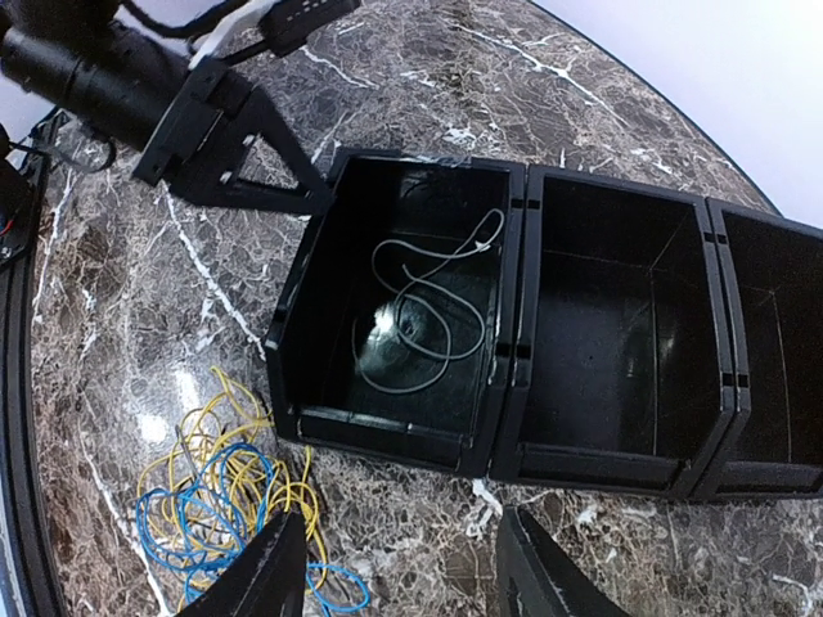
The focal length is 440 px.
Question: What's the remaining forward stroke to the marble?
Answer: approximately 24.7 cm

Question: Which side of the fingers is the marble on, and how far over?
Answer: left by 20.4 cm

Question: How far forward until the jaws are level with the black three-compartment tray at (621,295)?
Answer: approximately 20.1 cm

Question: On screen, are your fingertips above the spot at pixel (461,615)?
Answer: yes

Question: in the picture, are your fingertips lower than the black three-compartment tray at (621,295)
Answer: yes

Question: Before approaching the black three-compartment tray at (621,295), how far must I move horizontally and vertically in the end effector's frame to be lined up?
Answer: right by 15.6 cm, down by 2.6 cm

